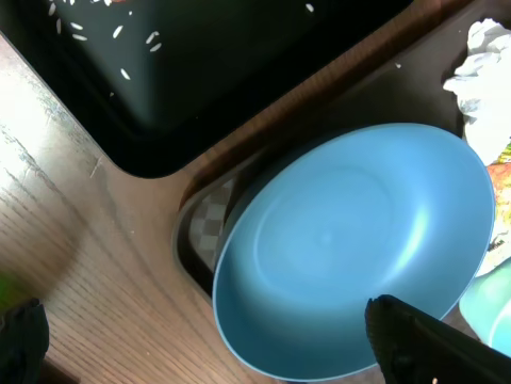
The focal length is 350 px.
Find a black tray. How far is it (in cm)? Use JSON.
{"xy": [213, 96], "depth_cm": 20.7}
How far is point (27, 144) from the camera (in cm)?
20.0
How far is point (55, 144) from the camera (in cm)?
20.3
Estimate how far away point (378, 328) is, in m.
0.09
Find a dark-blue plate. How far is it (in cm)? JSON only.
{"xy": [351, 245], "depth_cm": 27.6}
